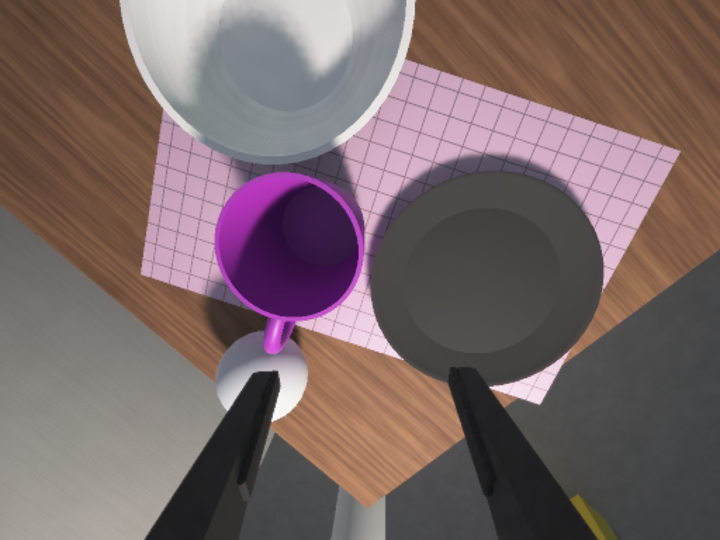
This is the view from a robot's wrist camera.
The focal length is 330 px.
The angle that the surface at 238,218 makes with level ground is 88 deg.
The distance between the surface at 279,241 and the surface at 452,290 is 13.6 centimeters.
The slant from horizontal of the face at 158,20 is 55 deg.
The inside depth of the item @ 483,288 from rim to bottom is 0.9 centimeters.
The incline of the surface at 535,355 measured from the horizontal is 20 deg.
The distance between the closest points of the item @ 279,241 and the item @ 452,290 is 1.2 centimeters.
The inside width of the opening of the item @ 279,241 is 7.0 centimeters.
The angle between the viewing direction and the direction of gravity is 16 deg.
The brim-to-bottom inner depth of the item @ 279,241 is 8.9 centimeters.
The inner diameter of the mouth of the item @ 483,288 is 16.3 centimeters.
